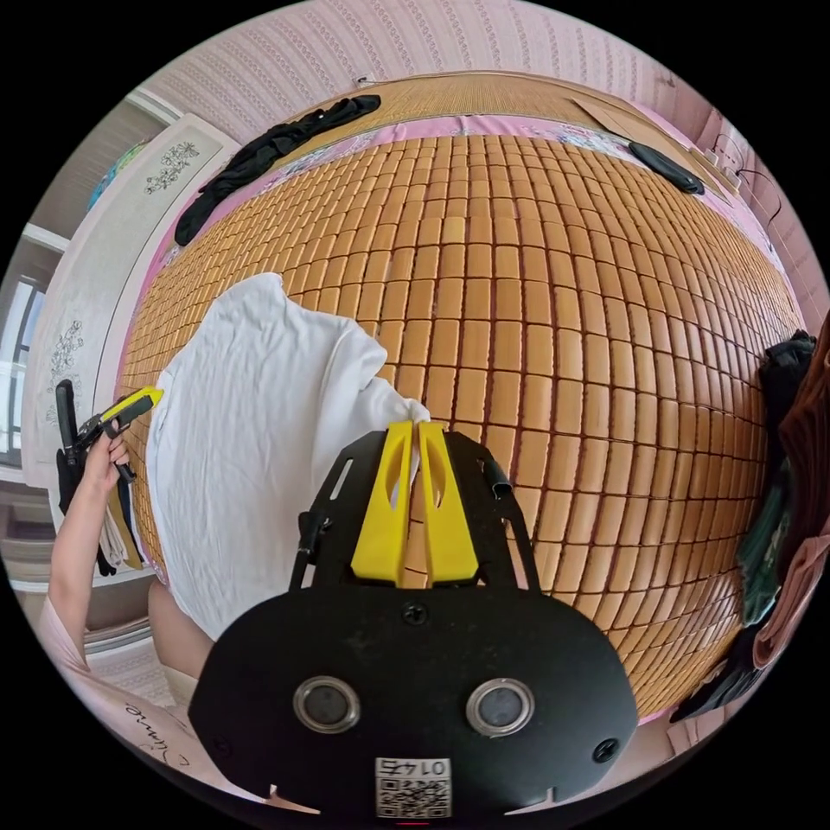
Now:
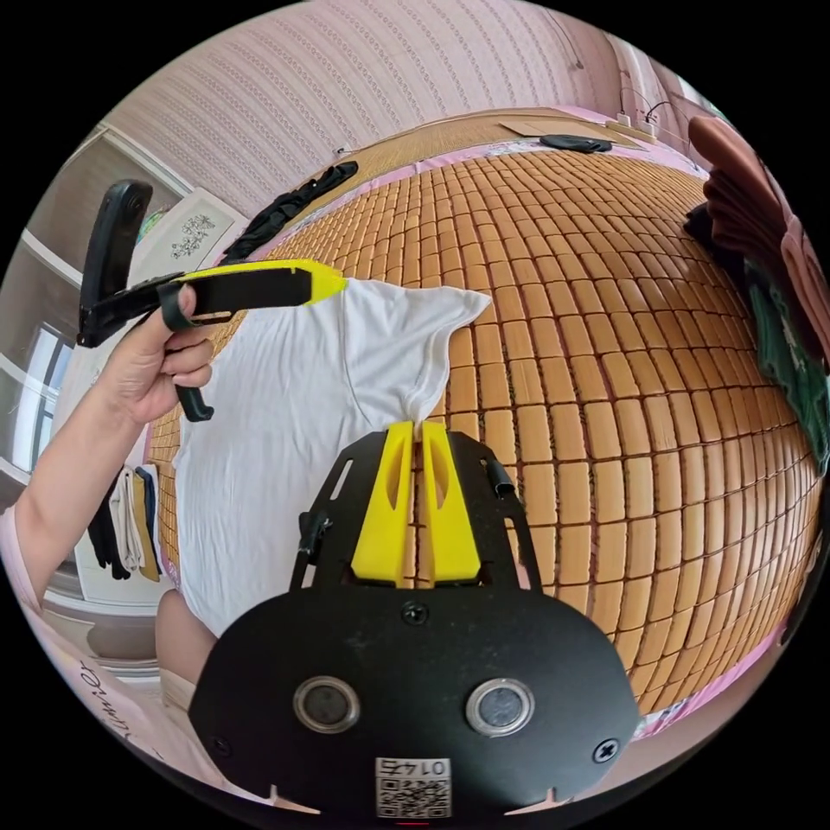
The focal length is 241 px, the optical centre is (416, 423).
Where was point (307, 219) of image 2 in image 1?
[302, 161]
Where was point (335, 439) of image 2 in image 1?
hidden
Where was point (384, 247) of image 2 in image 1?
[402, 268]
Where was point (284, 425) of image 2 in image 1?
[272, 509]
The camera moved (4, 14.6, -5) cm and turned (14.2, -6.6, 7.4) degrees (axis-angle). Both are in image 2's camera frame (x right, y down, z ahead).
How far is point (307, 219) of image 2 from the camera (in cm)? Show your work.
Match in image 1: (302, 161)
Lens distortion: too large to triangulate
Estimated depth ≈ 48.9 cm
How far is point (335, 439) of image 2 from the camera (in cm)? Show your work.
Match in image 1: hidden, so can't triangulate
Estimated depth ≈ 20.5 cm
